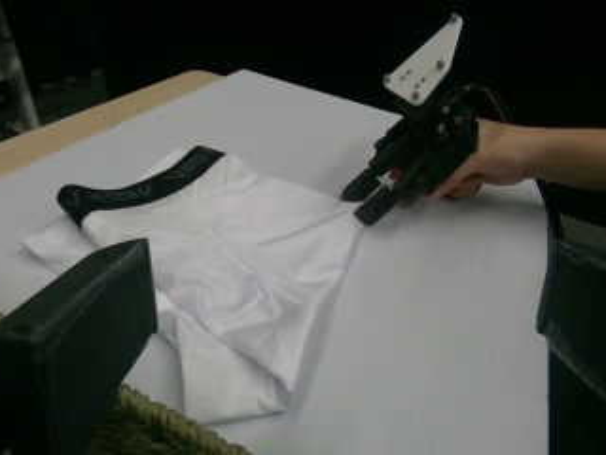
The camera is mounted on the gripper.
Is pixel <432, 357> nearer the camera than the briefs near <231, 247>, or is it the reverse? pixel <432, 357>
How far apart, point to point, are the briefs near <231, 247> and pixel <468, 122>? 23.1cm
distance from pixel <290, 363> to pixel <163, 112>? 41.6cm
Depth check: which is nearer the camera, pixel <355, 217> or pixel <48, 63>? pixel <355, 217>
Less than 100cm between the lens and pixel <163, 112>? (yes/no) yes
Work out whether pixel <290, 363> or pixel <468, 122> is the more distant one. pixel <468, 122>
